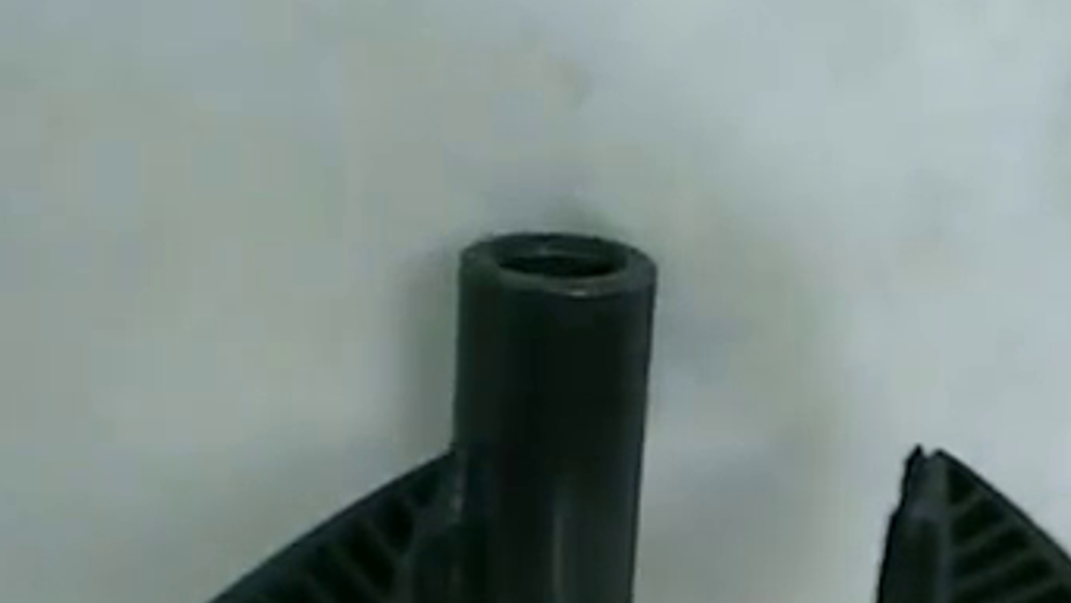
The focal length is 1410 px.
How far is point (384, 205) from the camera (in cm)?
14.6
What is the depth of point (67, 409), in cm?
15.9
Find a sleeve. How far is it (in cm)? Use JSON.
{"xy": [563, 434], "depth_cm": 12.6}
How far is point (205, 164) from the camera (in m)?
0.148
